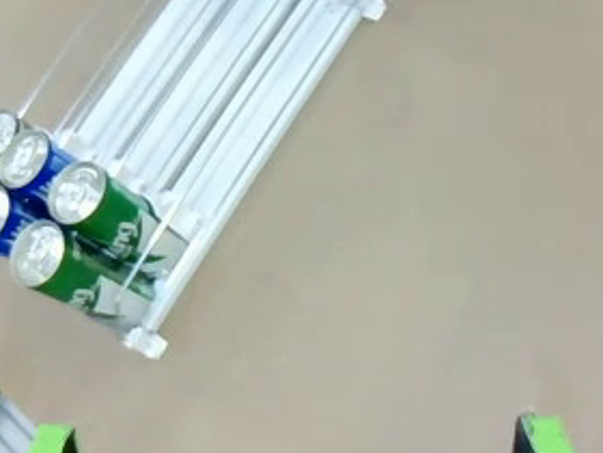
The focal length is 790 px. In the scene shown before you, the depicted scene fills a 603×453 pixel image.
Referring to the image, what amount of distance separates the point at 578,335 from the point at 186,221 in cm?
34.6

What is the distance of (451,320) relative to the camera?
596mm

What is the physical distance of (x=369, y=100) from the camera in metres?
0.70

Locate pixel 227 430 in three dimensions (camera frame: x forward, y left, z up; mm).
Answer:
(678, 66, -180)

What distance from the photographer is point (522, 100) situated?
0.62m

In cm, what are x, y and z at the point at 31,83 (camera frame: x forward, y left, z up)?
(89.1, 32.3, 16.9)

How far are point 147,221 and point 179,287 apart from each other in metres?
0.11

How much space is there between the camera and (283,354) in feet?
2.19

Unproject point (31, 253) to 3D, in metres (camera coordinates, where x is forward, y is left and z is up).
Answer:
(0.553, 0.198, -0.021)

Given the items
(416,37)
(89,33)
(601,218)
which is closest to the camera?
(601,218)

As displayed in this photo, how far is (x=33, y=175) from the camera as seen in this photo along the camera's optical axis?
0.58 meters

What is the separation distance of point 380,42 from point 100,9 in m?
0.36

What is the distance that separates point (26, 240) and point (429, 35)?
0.39 meters

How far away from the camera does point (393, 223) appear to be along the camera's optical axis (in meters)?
0.65

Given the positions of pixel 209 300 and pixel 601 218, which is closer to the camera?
pixel 601 218

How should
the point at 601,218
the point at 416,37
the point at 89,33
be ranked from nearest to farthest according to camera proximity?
the point at 601,218 → the point at 416,37 → the point at 89,33

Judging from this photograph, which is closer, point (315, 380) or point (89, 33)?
point (315, 380)

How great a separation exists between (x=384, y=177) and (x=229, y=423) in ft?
0.83

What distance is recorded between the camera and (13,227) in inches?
22.96

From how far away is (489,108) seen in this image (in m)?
0.64

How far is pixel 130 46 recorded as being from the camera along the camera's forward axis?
82.2 centimetres

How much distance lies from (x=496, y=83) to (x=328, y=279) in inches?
8.61
